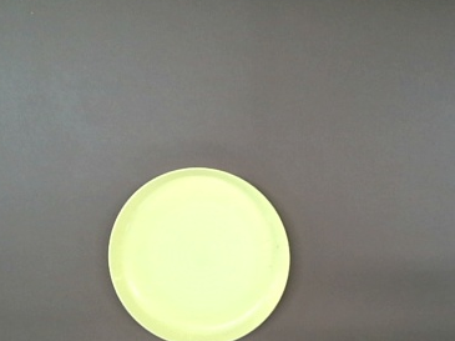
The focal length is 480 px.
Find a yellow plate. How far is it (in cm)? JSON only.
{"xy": [198, 246], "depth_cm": 50.7}
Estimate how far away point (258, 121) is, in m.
0.492
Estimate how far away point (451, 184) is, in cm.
49.0
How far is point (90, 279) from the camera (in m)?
0.519
